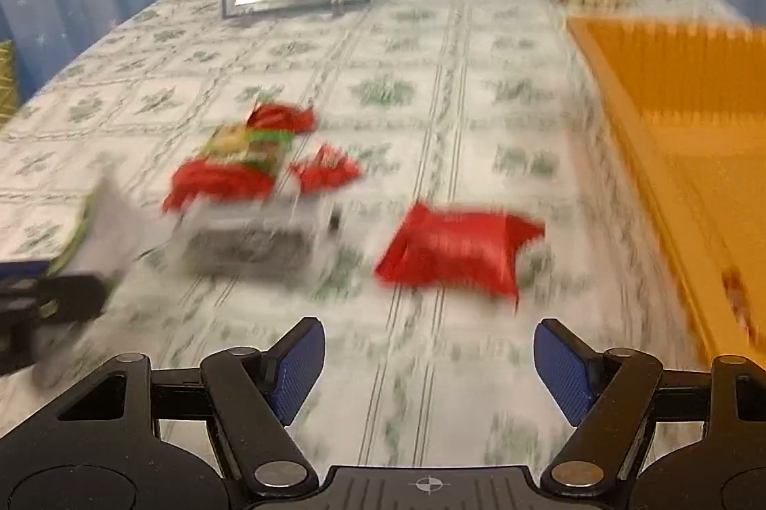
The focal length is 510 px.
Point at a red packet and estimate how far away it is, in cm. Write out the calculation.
Pixel: (454, 247)
Edge pixels: (455, 284), (465, 210)
Apparent size = sqrt((465 - 455)^2 + (284 - 210)^2) = 75 px
Actual size ≈ 3.1 cm
Depth = focal length * actual size / apparent size = 510 * 3.1 / 75 = 21.1 cm
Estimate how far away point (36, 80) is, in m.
0.935
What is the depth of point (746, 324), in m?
0.187
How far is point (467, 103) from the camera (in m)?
0.346
